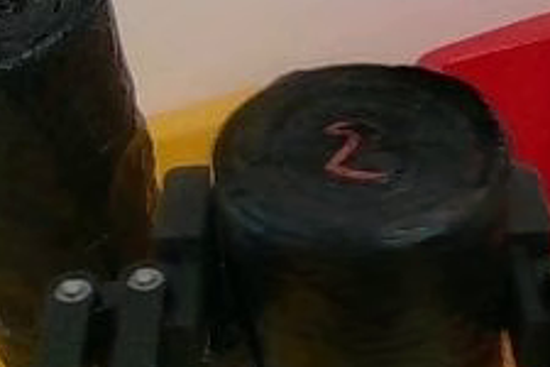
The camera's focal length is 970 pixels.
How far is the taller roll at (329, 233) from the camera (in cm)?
15.1
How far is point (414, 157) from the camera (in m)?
0.153
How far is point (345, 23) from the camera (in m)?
0.412
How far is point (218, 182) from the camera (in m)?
0.154
